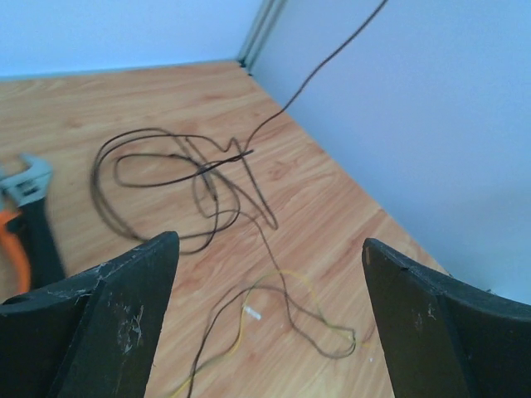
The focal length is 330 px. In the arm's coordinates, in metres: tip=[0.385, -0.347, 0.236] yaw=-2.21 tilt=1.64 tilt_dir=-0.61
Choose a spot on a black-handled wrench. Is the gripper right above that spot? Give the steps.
Black-handled wrench: pixel (26, 186)
Going straight down, the gripper lands at: (167, 372)
Offset right in the image ~ -0.181 m
Offset up in the image ~ 0.140 m
Image right, in the arm's axes = (cos(yaw), sin(yaw)) = (cos(-2.21), sin(-2.21)) = (-0.597, -0.803)
Image up, in the arm's axes = (-sin(yaw), cos(yaw)) = (0.803, -0.597)
Move = offset right * image right + offset up * image up = -0.181 * (-0.597, -0.803) + 0.140 * (0.803, -0.597) = (0.220, 0.062) m
Target = tip + move = (0.385, -0.347) + (0.220, 0.062) = (0.605, -0.285) m
Length of the move = sqrt(0.220**2 + 0.062**2) = 0.229 m
Lined up (within 0.02 m)? 0.229 >= 0.02, so no
